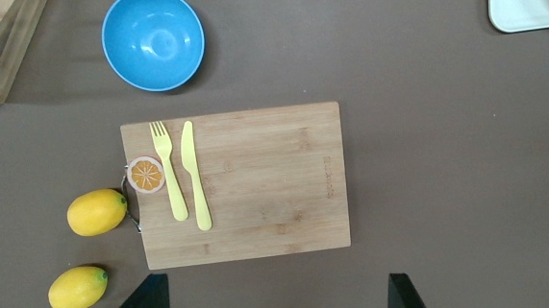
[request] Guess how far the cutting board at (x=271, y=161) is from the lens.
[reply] 57 cm
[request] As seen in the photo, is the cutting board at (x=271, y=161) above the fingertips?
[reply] yes
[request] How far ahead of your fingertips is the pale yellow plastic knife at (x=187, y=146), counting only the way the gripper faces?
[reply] 40 cm
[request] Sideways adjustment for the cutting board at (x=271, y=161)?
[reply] 4 cm left
